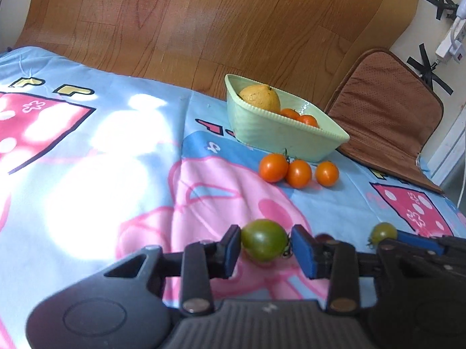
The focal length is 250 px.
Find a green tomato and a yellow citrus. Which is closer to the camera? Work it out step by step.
Green tomato: pixel (264, 239), depth ≈ 14.3 cm
Yellow citrus: pixel (260, 97), depth ≈ 33.1 cm
Comparison: 14.3 < 33.1
Closer: green tomato
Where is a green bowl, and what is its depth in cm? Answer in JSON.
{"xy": [264, 130], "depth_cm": 29.0}
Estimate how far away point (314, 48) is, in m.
0.440
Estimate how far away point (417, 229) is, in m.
0.316
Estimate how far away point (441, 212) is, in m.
0.436
